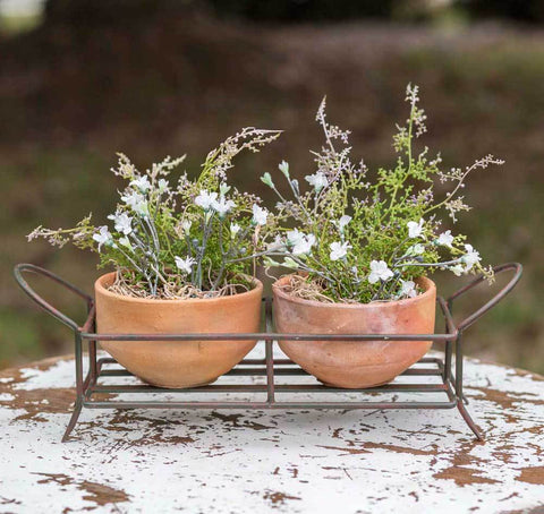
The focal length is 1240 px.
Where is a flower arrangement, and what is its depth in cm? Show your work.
Location: (178, 228)
Opposite edges: (28, 239), (260, 200)
Size in the image = √((260 − 28)² + (239 − 200)²) = 235 px
Actual size ≈ 17.7 cm
Distance = focal length × actual size ÷ size in the image = 1240 × 17.7 ÷ 235 = 93.4 cm
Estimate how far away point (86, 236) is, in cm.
93.7
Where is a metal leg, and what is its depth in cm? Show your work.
Location: (77, 387)
Opposite edges: (65, 442), (79, 333)
Size in the image = √((79 − 65)² + (442 − 333)²) = 110 px
Actual size ≈ 8.1 cm
Distance = focal length × actual size ÷ size in the image = 1240 × 8.1 ÷ 110 = 91.3 cm
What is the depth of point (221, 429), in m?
0.947
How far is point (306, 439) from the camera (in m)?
0.927
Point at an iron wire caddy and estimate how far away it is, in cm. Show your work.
Location: (269, 361)
Opposite edges: (75, 361), (459, 361)
Size in the image = 459 − 75 = 384 px
Actual size ≈ 29.1 cm
Distance = focal length × actual size ÷ size in the image = 1240 × 29.1 ÷ 384 = 94.0 cm
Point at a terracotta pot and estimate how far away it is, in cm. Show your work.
Location: (179, 322)
Opposite edges: (98, 330), (257, 331)
Size in the image = √((257 − 98)² + (331 − 330)²) = 159 px
Actual size ≈ 11.7 cm
Distance = focal length × actual size ÷ size in the image = 1240 × 11.7 ÷ 159 = 91.2 cm
